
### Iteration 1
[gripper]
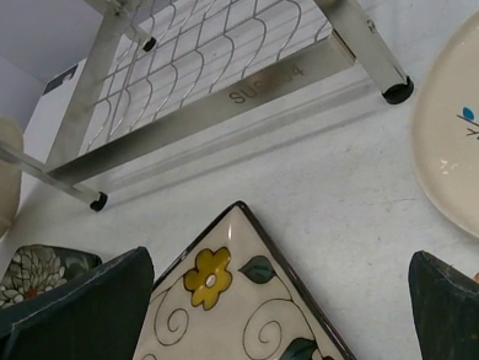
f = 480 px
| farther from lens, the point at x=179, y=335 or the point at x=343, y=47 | the point at x=179, y=335 |

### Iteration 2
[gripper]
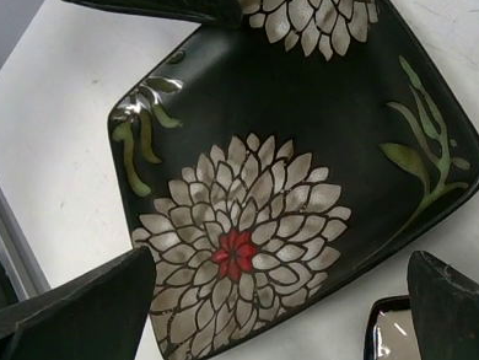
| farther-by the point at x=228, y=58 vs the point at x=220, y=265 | 1.7 inches |

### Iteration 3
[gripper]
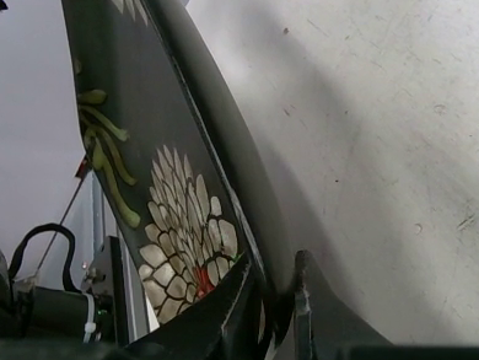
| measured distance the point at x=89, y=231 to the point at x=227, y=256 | 16.6 inches |
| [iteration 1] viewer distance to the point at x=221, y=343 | 13.3 inches |
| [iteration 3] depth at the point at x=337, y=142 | 8.9 inches |
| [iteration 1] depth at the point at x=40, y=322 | 3.6 inches |
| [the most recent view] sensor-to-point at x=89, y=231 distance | 22.3 inches |
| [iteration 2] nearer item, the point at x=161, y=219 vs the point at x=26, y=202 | the point at x=161, y=219 |
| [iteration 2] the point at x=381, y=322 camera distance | 7.8 inches |
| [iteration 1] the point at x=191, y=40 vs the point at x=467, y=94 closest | the point at x=467, y=94 |
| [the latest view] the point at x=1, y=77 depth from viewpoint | 23.4 inches |
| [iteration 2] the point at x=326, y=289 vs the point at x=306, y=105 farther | the point at x=306, y=105 |
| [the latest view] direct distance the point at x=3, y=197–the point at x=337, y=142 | 22.6 inches |
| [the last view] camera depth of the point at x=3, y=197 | 26.5 inches |
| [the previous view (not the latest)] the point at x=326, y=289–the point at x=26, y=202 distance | 12.4 inches |
